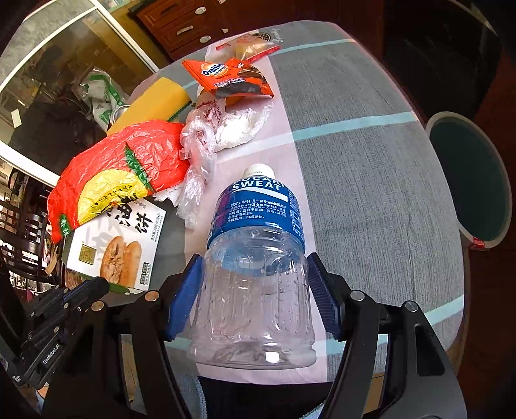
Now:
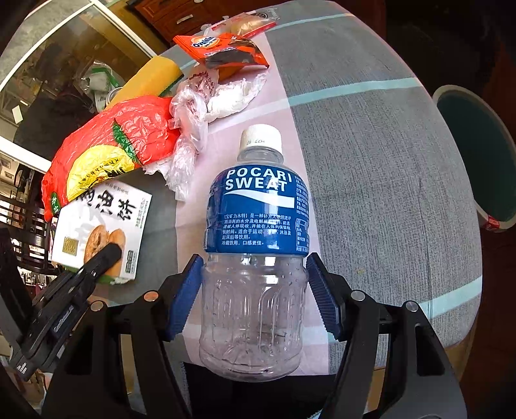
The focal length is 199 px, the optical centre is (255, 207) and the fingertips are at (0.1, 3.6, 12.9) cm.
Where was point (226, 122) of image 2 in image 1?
[233, 153]
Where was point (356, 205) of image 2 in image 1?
[352, 238]
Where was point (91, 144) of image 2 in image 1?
[102, 168]
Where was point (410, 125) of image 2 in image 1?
[404, 162]
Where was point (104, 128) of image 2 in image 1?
[116, 151]
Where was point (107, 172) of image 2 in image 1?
[121, 197]
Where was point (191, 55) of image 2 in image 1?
[200, 83]
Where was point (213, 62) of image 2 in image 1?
[222, 92]
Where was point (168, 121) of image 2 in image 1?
[179, 151]
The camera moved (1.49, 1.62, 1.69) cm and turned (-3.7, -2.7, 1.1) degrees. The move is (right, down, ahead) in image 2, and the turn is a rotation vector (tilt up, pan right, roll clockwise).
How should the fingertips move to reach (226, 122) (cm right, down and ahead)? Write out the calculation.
In image 1: (233, 153)
Lens distortion: too large to triangulate
Depth ≈ 20.2 cm
Right of the camera ≈ -3.2 cm
Down from the camera ≈ -9.4 cm
Offset = (right, down, depth) - fingertips = (-3.2, -9.4, 20.2) - (0.1, 3.6, 12.9) = (-3.3, -13.0, 7.3) cm
Between the fingers? no
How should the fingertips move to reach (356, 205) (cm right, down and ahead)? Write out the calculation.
In image 1: (352, 238)
Lens distortion: too large to triangulate
Depth ≈ 13.4 cm
Right of the camera ≈ 7.5 cm
Down from the camera ≈ -0.2 cm
Offset = (right, down, depth) - fingertips = (7.5, -0.2, 13.4) - (0.1, 3.6, 12.9) = (7.4, -3.8, 0.5) cm
Between the fingers? no
